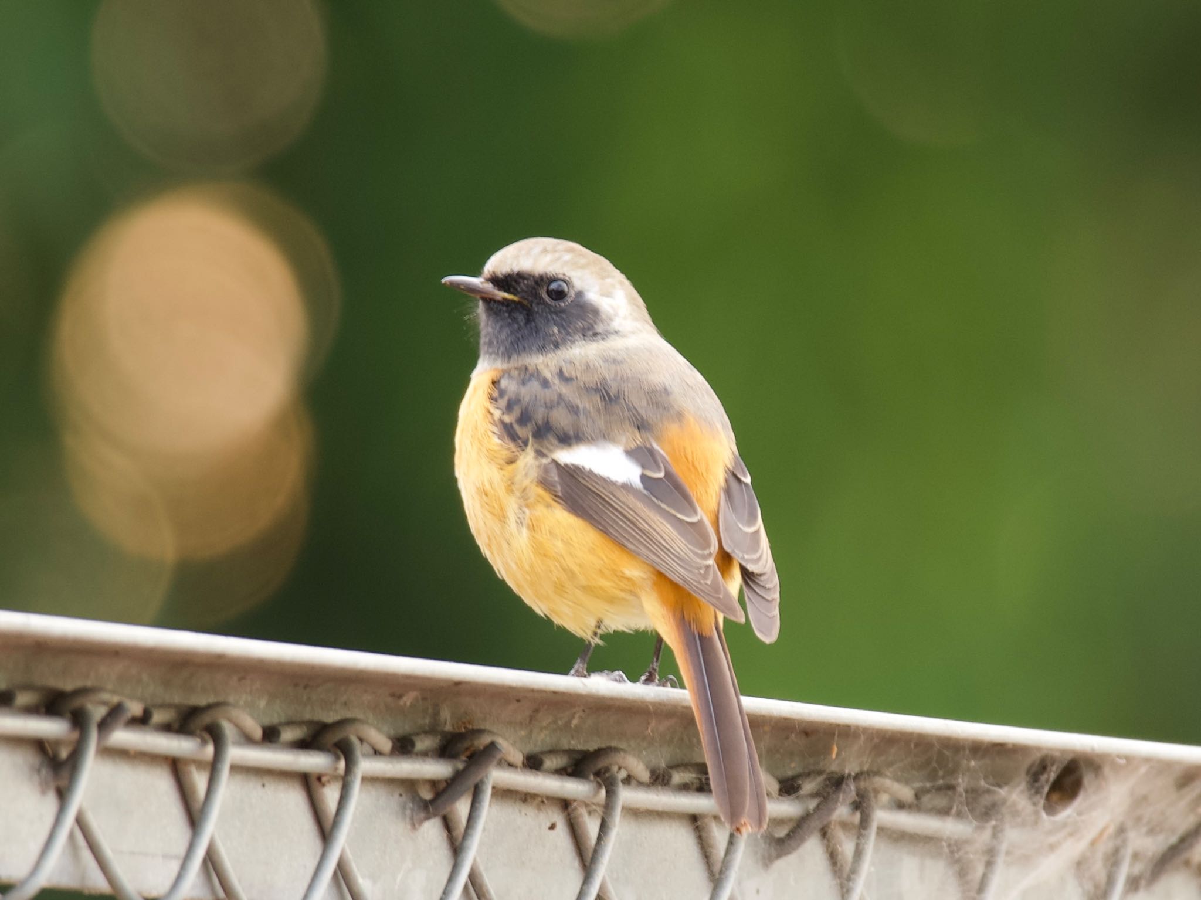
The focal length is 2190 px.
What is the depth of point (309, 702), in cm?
27.7
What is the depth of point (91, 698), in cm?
25.9
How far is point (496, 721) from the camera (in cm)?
29.0
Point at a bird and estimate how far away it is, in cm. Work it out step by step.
Location: (615, 487)
Opposite edges: (505, 247), (764, 824)
Size in the image = √((764 − 505)² + (824 − 247)²) = 632 px
Physical size ≈ 13.0 cm
Depth = focal length × physical size ÷ size in the image = 2190 × 13.0 ÷ 632 = 45.0 cm
